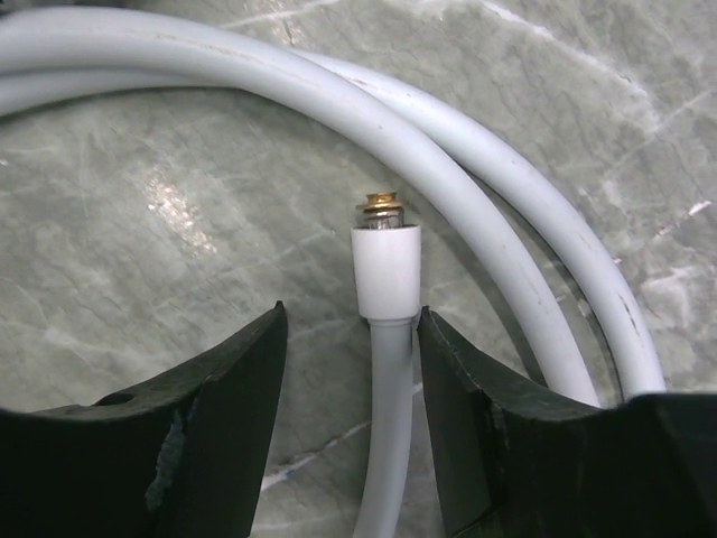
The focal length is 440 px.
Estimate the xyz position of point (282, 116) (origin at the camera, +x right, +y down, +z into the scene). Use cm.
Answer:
(-2.8, -5.0, 14.5)

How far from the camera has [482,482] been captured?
6.7 centimetres

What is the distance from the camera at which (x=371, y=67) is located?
146 mm

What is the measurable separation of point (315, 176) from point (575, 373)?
4.29 inches

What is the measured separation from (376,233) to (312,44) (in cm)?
6.6

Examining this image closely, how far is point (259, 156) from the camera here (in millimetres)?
146

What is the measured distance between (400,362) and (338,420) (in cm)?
3.4

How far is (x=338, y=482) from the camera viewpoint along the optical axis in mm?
163

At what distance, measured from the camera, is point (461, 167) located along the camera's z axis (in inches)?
5.85

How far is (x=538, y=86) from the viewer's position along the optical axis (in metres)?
0.152

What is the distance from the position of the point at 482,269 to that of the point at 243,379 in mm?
94

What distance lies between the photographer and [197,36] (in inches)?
4.67

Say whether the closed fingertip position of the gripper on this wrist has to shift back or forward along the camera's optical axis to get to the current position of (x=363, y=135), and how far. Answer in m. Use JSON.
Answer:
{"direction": "back", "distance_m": 0.021}

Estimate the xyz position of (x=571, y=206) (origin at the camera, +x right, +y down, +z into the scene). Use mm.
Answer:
(69, -20, 147)

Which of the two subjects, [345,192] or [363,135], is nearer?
[363,135]

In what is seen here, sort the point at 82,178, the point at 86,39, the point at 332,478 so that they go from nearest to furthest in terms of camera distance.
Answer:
the point at 86,39
the point at 82,178
the point at 332,478

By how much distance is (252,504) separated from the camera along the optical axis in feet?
0.361

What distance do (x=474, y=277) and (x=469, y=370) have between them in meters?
0.071

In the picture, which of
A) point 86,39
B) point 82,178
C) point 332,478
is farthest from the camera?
point 332,478

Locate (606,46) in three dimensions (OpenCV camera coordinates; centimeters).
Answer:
(8.4, -7.7, 15.3)

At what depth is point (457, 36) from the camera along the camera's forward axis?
5.81 inches

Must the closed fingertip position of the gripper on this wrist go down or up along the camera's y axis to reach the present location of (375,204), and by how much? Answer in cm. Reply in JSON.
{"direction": "up", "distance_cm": 3.9}

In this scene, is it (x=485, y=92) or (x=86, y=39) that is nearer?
(x=86, y=39)

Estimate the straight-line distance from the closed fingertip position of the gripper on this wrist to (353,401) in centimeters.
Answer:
3.2

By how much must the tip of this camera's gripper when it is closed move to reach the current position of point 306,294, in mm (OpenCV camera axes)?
(-16, -9, 4)

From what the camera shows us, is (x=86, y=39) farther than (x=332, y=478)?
No

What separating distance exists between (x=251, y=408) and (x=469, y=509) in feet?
0.184
